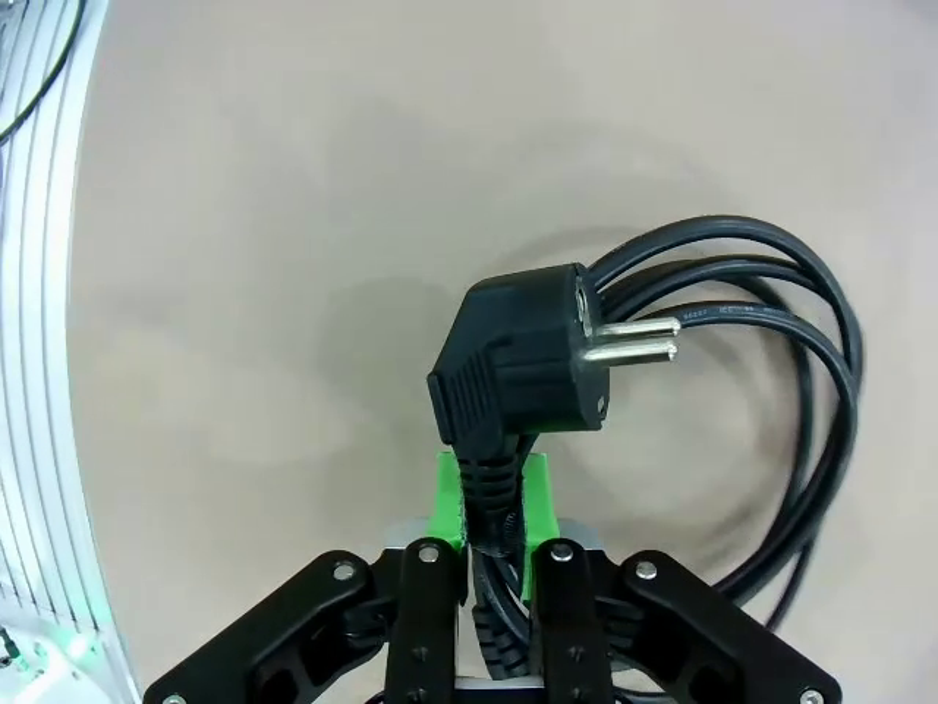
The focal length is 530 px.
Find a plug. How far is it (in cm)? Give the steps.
Location: (529, 352)
Opposite edges: (452, 326), (572, 430)
Size in pixels = √((572 − 452)² + (430 − 326)²) = 159 px
True size ≈ 3.5 cm
Depth = focal length × true size ÷ size in pixels = 530 × 3.5 ÷ 159 = 11.7 cm
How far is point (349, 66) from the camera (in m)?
0.157
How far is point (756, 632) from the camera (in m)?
0.080
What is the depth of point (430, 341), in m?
0.172
